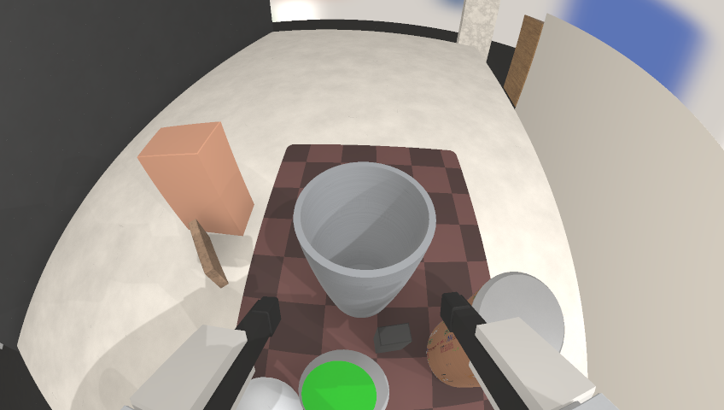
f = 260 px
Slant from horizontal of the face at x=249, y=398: 25°
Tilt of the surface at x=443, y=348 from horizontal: 90°
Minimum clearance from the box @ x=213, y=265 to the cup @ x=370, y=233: 0.108m
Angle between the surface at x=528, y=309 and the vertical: 90°
